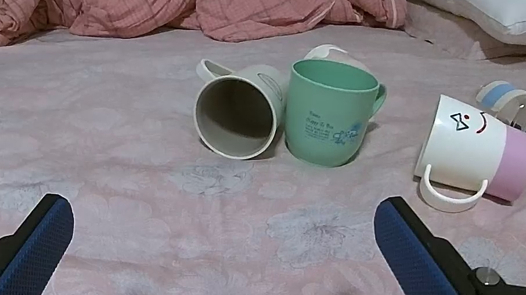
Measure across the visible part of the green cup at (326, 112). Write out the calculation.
Real size ≈ 7.8 cm
Endpoints: (286, 103), (367, 123)
Apparent size = √((367 - 286)² + (123 - 103)²) = 83 px
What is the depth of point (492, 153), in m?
0.222
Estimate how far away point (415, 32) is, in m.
1.032
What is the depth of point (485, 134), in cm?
22.8
